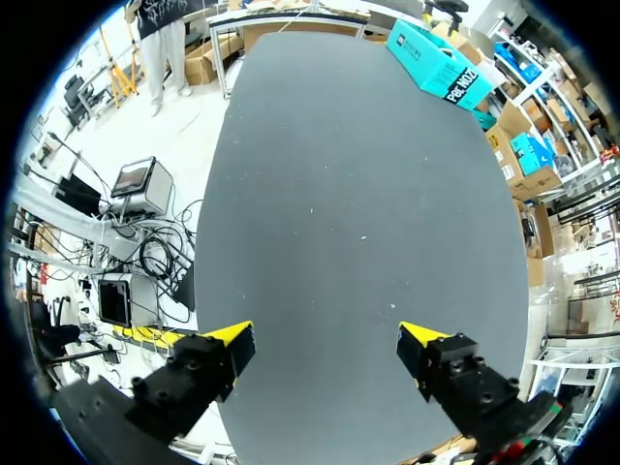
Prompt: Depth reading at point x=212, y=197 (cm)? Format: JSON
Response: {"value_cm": 24.1}

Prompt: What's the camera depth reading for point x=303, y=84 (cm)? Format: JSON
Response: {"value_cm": 31.5}

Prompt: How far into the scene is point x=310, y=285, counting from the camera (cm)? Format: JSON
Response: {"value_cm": 23.8}

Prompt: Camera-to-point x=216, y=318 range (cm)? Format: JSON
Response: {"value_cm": 21.2}

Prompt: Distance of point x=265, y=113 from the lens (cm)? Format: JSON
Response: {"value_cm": 28.3}

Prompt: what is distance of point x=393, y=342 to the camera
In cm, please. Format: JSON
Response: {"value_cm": 23.9}

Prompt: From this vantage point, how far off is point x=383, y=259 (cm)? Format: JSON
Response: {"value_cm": 25.9}

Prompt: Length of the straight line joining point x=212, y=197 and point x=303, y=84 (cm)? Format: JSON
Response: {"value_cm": 29.4}

